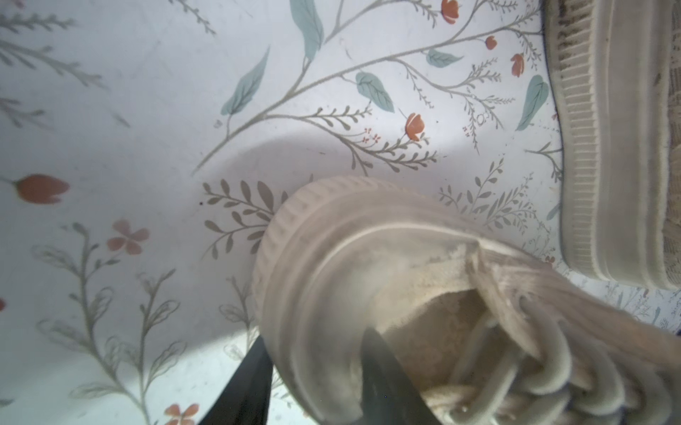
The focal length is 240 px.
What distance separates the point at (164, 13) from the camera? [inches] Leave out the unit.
2.8
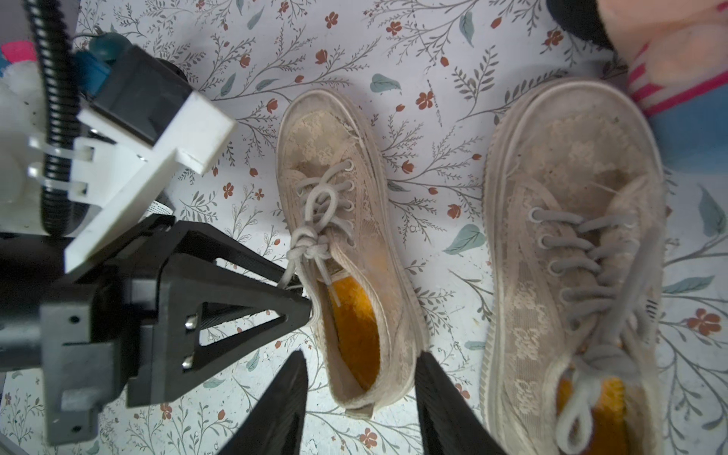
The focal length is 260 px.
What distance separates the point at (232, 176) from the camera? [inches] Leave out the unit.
11.9
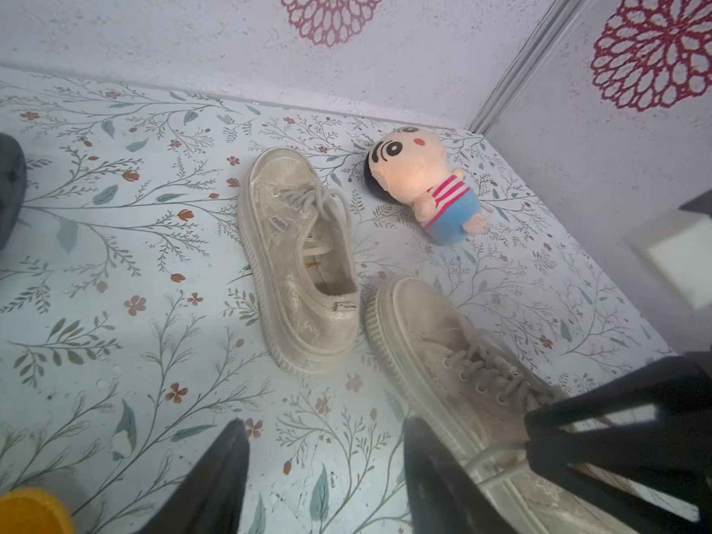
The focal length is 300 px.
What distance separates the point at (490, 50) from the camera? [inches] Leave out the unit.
24.7
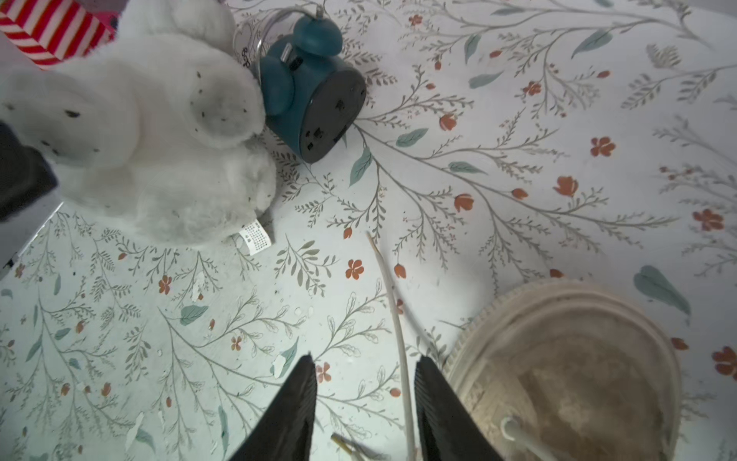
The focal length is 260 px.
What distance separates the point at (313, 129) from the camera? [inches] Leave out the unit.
8.4
